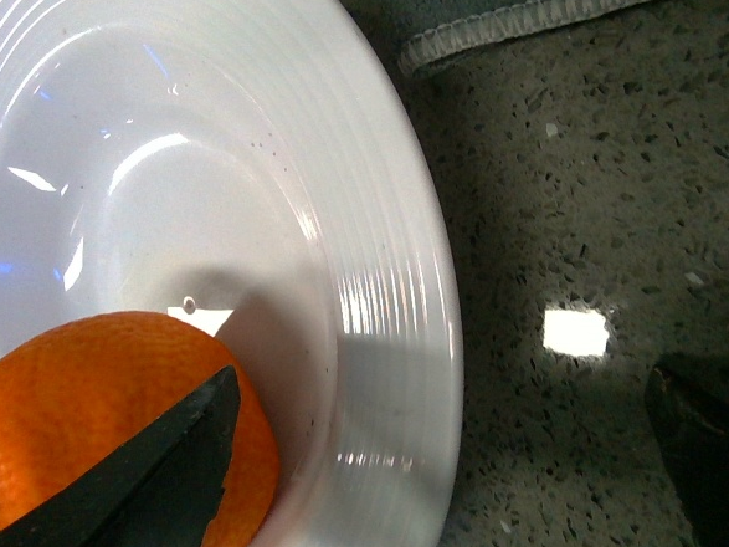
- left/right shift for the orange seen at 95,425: Left 7 cm
